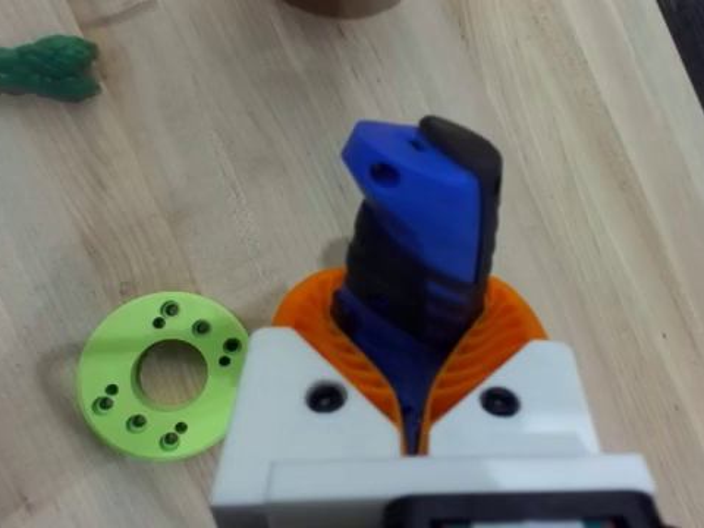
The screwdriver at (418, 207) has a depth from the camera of 14.6 centimetres.
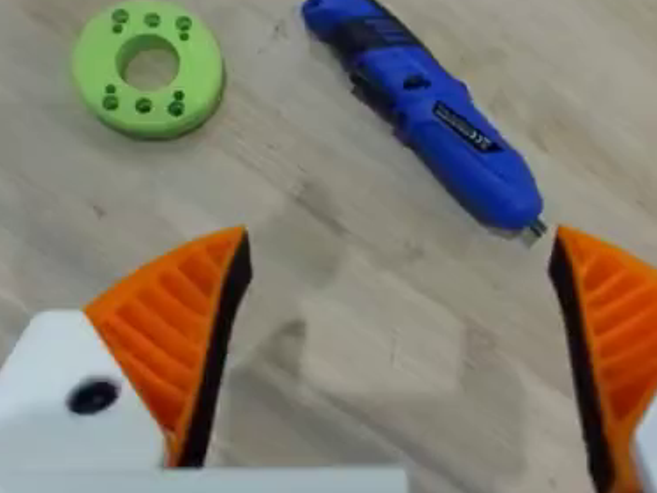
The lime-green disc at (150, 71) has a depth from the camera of 42.2 centimetres.
